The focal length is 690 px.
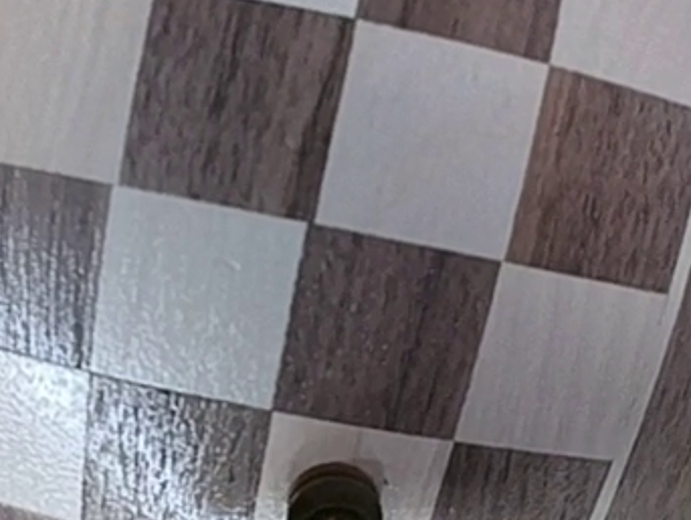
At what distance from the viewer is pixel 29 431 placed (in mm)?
106

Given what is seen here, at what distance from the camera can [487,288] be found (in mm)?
103

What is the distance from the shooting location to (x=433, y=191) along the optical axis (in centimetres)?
10.0

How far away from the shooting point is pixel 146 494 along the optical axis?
109 millimetres

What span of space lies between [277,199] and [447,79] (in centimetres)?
3.0

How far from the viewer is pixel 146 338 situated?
0.339 ft

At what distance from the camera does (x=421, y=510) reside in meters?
0.11

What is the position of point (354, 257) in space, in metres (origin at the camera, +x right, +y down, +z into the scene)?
(0.001, 0.000, 0.102)

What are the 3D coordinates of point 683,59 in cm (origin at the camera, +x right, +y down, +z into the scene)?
(5.4, -3.1, 9.7)

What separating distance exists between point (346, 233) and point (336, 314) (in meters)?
0.01

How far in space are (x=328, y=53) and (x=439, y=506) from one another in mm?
75

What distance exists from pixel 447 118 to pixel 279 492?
65 millimetres

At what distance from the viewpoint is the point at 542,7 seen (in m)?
0.10

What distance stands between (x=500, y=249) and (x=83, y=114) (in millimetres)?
66

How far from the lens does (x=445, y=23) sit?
0.312 feet

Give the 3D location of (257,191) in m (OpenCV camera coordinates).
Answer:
(-0.013, -0.010, 0.099)

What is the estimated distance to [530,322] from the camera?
0.10 meters

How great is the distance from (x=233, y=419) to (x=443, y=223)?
0.04 m
